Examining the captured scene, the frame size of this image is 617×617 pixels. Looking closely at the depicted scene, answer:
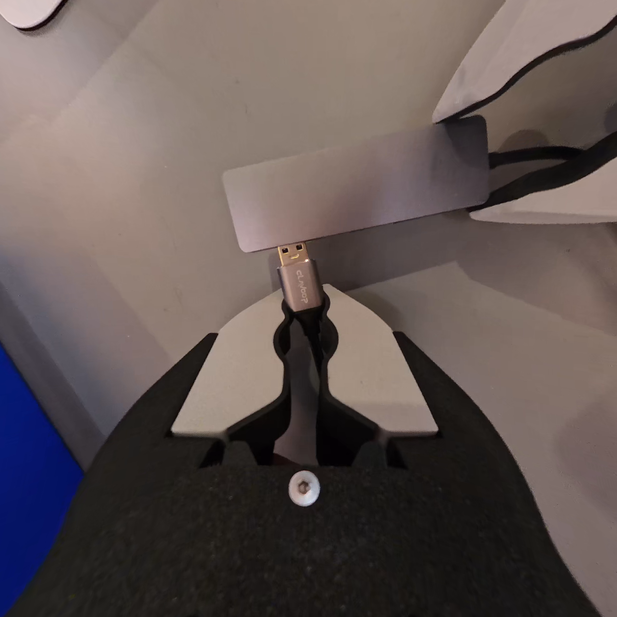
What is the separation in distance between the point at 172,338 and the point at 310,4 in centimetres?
22.0

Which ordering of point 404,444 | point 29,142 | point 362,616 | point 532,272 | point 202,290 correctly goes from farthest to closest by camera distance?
1. point 29,142
2. point 202,290
3. point 532,272
4. point 404,444
5. point 362,616

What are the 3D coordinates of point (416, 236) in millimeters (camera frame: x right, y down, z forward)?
(58, -39, 139)

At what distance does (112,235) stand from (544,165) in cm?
25.4

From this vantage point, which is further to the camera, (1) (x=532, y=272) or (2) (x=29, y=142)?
(2) (x=29, y=142)

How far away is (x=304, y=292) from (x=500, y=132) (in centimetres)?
13.4

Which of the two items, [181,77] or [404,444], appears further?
[181,77]

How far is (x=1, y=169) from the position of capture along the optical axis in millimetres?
193

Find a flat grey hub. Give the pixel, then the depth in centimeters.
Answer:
(353,198), 10.1 centimeters

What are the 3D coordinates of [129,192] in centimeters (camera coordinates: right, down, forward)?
(-11.9, -7.8, 17.2)

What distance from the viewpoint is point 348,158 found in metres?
0.099

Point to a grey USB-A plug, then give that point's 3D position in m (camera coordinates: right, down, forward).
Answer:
(299, 282), at (-0.004, -0.011, 0.108)

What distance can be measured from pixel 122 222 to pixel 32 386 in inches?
5.06

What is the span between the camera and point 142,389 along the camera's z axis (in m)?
0.163

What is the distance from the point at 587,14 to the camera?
0.201 ft

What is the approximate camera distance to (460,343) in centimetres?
13.2

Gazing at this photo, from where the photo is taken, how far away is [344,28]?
0.499 ft

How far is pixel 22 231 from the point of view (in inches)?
7.33

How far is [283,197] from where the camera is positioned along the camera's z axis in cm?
10.1
